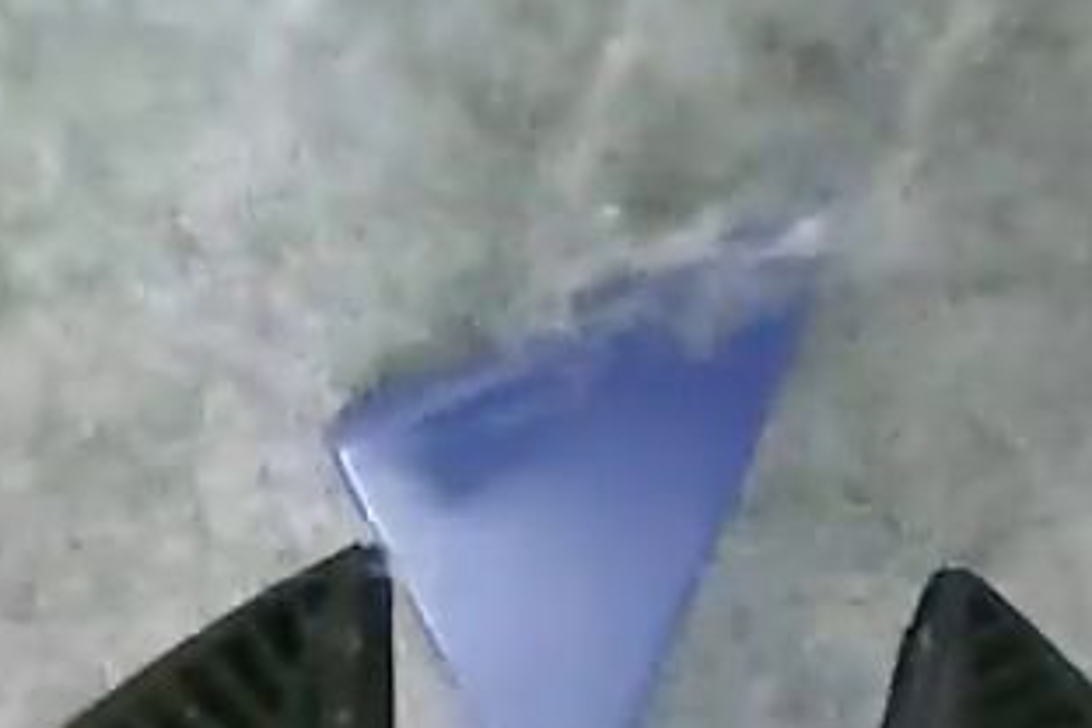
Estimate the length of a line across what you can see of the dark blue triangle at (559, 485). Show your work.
True size ≈ 3.5 cm
Opposite edges: (353, 395), (713, 553)
Apparent size = √((713 - 353)² + (553 - 395)²) = 393 px
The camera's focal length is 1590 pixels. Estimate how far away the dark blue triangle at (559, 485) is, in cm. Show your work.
Distance = focal length × true size / apparent size = 1590 × 3.5 / 393 = 14.2 cm
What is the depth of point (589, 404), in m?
0.138
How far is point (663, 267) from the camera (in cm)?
13.8
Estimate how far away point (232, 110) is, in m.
0.136
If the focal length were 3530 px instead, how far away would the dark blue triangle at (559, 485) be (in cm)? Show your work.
Distance = focal length × true size / apparent size = 3530 × 3.5 / 393 = 31.4 cm
